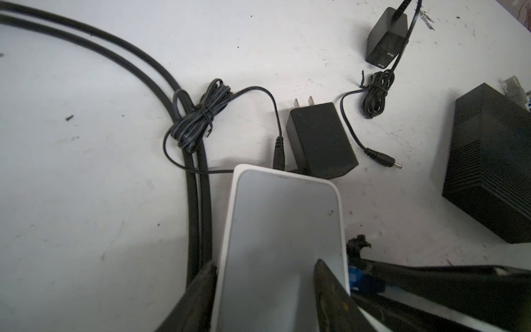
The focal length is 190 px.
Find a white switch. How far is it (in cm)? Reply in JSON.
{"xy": [281, 224], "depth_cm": 10.3}
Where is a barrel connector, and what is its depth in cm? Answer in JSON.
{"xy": [278, 152], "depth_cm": 13.4}
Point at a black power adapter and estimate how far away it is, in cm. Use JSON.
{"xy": [321, 140], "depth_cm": 13.2}
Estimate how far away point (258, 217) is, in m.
0.101
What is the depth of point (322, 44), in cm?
21.5
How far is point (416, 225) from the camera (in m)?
0.148
